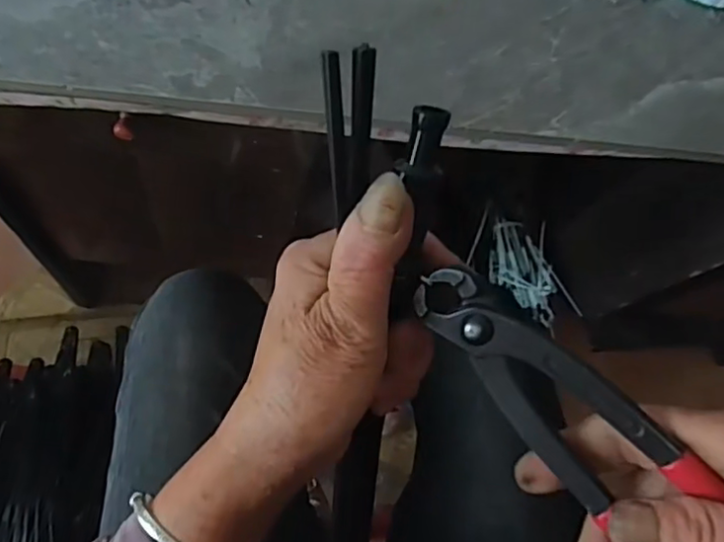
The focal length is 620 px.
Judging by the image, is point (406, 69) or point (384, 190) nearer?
point (384, 190)

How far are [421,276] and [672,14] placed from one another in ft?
1.05

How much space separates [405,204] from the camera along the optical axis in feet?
0.73

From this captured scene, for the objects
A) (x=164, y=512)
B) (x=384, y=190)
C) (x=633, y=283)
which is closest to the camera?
(x=384, y=190)

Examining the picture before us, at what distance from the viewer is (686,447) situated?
0.734 ft

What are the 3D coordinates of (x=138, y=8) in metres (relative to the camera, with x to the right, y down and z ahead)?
(-0.137, -0.161, 0.365)

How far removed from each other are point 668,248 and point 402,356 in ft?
2.48

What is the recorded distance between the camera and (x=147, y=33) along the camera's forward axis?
0.36 meters

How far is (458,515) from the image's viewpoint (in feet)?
1.68

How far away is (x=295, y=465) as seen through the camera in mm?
237

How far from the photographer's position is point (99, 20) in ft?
1.17

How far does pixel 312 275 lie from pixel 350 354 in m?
0.04

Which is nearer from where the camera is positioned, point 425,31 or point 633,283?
point 425,31

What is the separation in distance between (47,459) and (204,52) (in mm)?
723

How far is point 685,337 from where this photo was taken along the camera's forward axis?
4.215ft

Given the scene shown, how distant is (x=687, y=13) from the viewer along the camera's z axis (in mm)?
445

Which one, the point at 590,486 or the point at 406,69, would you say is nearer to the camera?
the point at 590,486

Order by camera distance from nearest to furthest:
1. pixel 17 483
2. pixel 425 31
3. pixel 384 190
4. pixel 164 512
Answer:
pixel 384 190, pixel 164 512, pixel 425 31, pixel 17 483

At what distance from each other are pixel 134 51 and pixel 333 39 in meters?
0.12

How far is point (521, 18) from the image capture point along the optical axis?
41.8 cm

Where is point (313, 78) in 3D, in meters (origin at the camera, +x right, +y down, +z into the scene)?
(-0.030, -0.118, 0.376)

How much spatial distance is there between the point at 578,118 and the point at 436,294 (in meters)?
0.21

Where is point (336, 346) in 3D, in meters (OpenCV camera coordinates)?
(-0.010, 0.027, 0.231)
